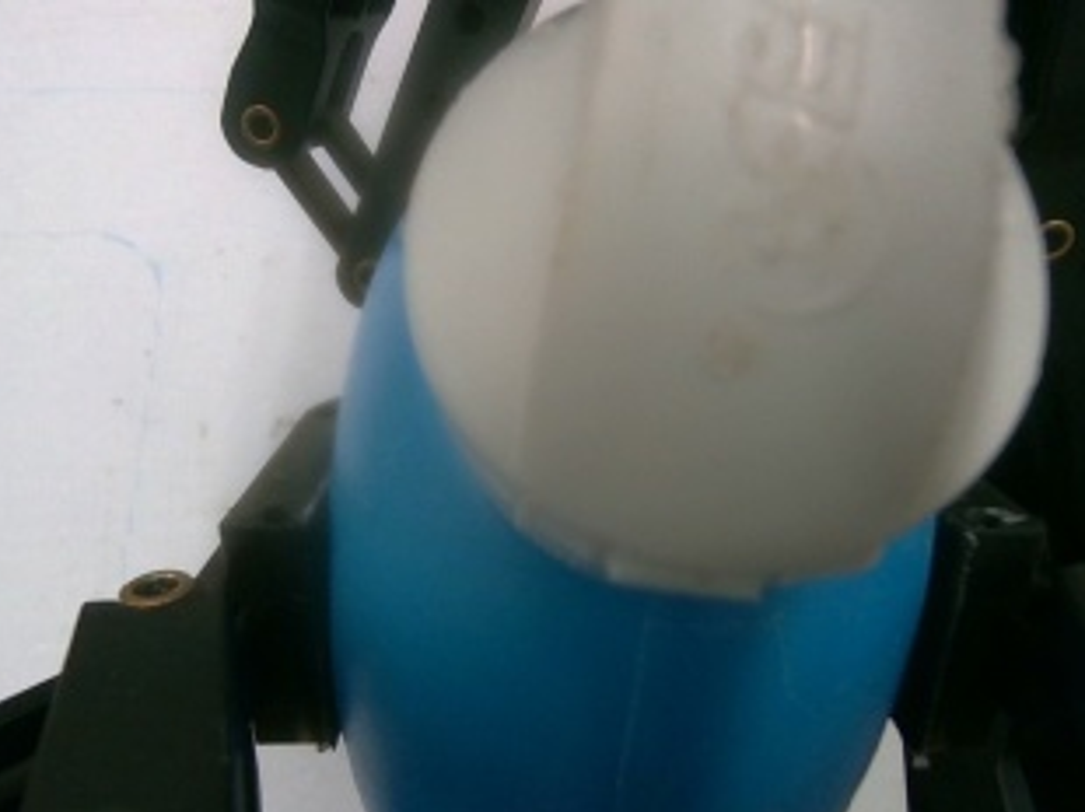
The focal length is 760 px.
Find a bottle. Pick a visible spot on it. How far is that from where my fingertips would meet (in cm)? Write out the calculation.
Where the fingertips would meet: at (583, 471), depth ~ 11.4 cm
Bottle: at (565, 666), depth ~ 6.8 cm
Ahead = object depth - fingertip depth = 6.8 - 11.4 = -4.6 cm
Right of the fingertips ~ -0.5 cm
Down from the fingertips ~ 1.5 cm
Total distance = sqrt(ahead**2 + right**2 + down**2) = sqrt((-4.6)**2 + (-0.5)**2 + 1.5**2) = 4.9 cm
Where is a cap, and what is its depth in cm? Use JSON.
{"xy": [729, 264], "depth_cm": 5.6}
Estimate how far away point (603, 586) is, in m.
0.065
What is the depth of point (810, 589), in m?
0.067
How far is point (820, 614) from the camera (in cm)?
6.8
